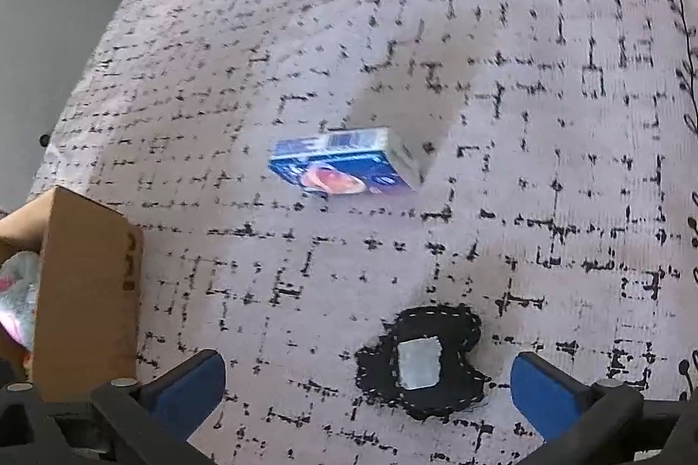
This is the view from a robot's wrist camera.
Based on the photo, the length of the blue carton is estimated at 3.1 inches.
